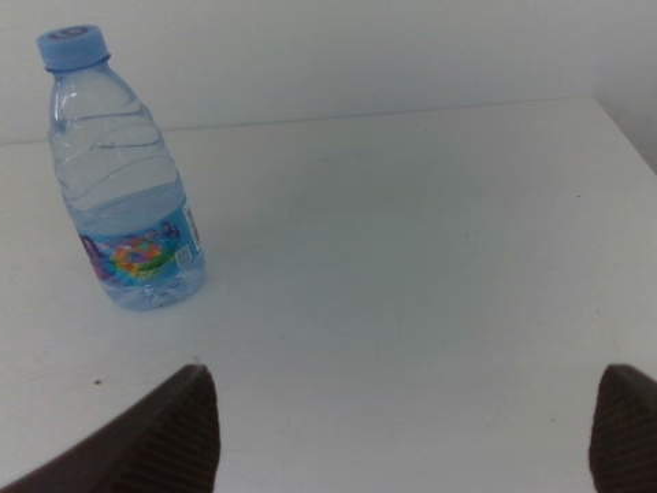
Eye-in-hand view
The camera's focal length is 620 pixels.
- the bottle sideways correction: 14.3 centimetres to the left
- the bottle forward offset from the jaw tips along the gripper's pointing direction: 22.5 centimetres
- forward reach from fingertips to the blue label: 23.2 centimetres
